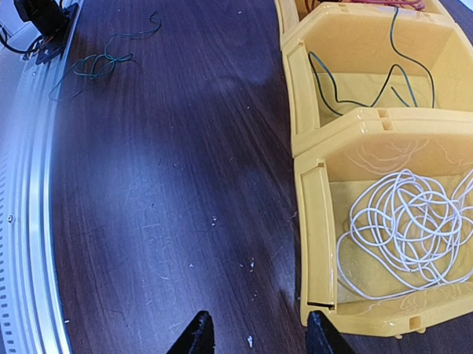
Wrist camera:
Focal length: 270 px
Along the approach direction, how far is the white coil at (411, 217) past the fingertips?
9.8cm
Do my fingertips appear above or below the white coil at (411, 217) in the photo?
below
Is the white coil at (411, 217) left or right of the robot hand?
right
